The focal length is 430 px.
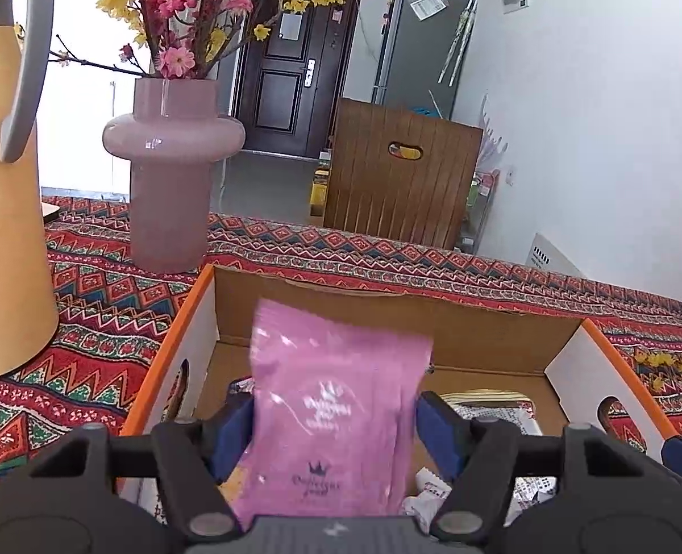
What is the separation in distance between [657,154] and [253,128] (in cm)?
423.5

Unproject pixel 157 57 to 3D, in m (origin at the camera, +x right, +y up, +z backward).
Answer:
(-0.165, 0.200, -0.322)

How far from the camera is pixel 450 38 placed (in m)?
2.546

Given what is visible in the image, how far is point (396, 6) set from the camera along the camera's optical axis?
247.0 centimetres

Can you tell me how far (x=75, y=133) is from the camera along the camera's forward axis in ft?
7.484

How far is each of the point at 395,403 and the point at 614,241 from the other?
46.92 inches

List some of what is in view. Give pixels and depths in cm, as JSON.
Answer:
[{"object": "pink snack packet", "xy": [337, 417], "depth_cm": 12.9}, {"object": "open cardboard box", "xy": [173, 349], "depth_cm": 21.2}]

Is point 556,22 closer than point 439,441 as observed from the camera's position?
No

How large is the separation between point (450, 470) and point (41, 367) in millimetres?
298

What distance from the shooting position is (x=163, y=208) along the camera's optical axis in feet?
1.302

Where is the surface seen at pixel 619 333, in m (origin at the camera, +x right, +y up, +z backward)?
(0.377, -0.073, -0.482)

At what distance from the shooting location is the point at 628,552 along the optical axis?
0.042 metres

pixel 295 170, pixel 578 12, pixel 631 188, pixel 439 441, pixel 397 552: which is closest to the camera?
pixel 397 552

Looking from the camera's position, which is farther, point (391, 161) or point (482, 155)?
point (482, 155)

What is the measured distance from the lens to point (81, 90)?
2168 mm

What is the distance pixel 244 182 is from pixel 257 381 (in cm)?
353.3

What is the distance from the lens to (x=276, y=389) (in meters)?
0.135

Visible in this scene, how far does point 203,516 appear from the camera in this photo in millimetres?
59
